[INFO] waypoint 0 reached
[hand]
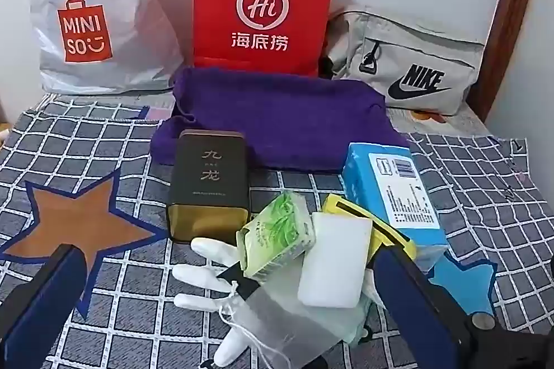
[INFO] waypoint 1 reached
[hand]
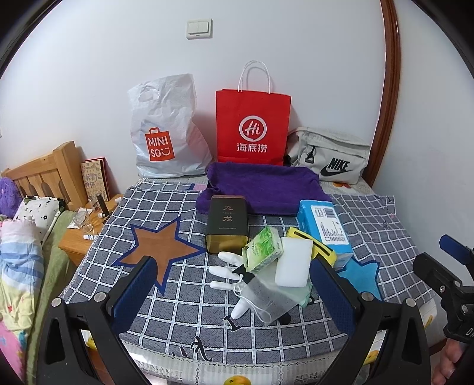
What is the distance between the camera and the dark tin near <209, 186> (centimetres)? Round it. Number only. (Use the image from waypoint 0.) 33
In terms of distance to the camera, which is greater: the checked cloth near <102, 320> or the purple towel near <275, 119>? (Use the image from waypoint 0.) purple towel
